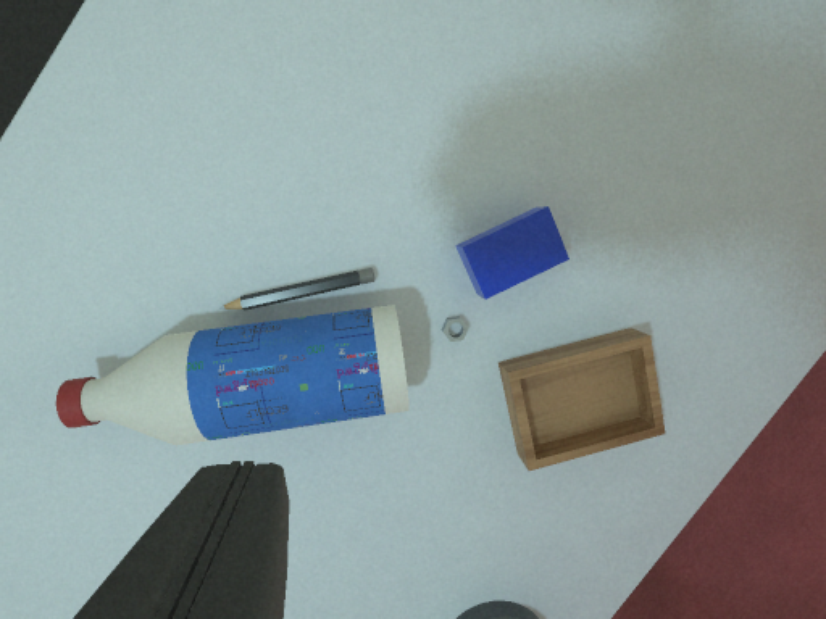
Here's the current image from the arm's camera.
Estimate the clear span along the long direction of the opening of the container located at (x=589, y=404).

9.0 cm.

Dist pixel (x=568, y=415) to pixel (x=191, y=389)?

26.1 cm.

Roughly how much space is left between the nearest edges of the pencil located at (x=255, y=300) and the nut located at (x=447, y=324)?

5.8 cm.

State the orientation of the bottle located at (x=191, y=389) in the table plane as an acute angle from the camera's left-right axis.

7 degrees.

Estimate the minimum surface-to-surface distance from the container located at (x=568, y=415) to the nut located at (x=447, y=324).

3.4 cm.

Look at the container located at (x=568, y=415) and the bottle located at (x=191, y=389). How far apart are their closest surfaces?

7.2 cm.

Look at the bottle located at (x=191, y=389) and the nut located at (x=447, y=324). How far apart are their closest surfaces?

3.2 cm.

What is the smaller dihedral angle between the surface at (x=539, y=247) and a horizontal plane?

0 degrees.

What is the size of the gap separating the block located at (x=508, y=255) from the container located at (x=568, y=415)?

5.3 cm.

